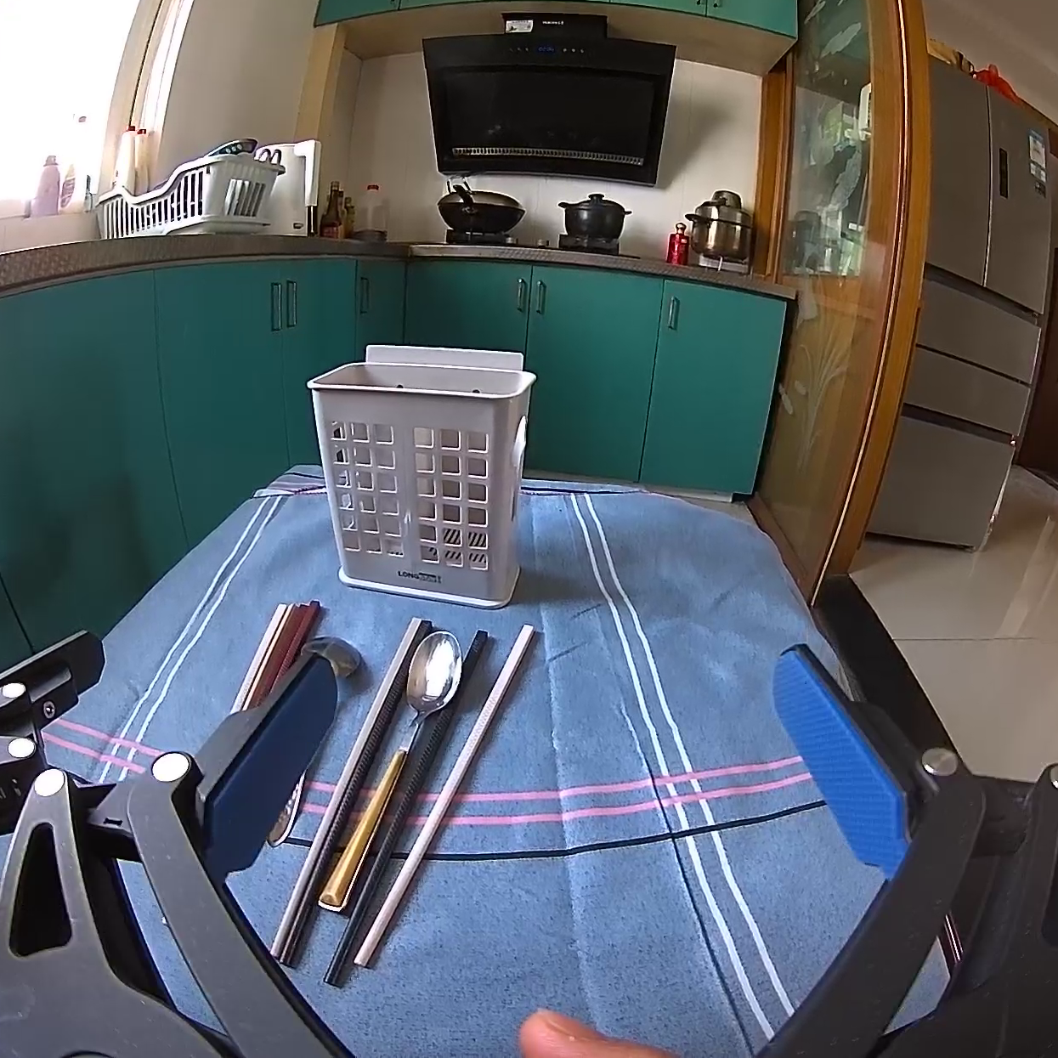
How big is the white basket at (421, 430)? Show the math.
True size ≈ 18.6 cm
Edges: (404, 593), (425, 349)
Size in the image = √((425 − 404)² + (593 − 349)²) = 245 px
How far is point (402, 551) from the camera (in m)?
0.365
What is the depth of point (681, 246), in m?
1.843
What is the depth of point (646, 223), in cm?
185.9
